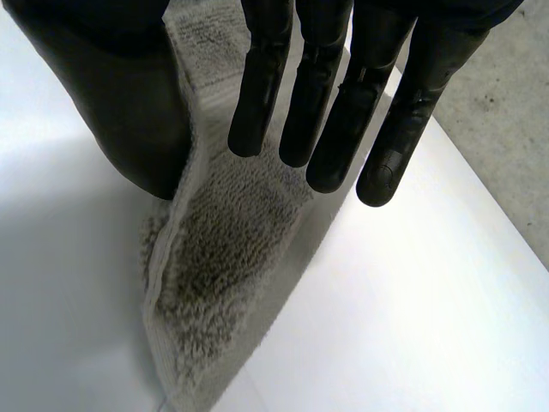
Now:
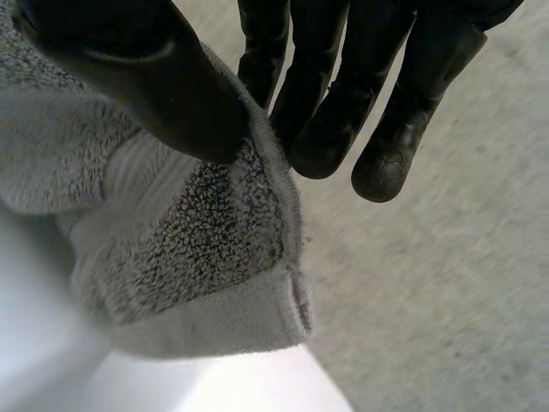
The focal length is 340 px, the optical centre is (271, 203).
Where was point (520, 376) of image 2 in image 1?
out of view
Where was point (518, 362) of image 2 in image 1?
out of view
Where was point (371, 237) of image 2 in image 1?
out of view
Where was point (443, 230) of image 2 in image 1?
out of view
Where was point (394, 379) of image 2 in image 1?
out of view
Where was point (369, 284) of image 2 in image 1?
out of view
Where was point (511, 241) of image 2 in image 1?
out of view
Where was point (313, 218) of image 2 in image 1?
out of view
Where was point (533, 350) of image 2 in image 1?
out of view
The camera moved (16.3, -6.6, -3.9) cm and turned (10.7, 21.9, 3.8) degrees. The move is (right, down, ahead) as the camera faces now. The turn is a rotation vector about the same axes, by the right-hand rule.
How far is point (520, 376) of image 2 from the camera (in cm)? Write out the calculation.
In image 1: out of view, so can't triangulate
Depth by eye ≈ 53.9 cm
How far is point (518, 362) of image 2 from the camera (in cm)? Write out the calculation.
In image 1: out of view, so can't triangulate
Depth by eye ≈ 53.9 cm
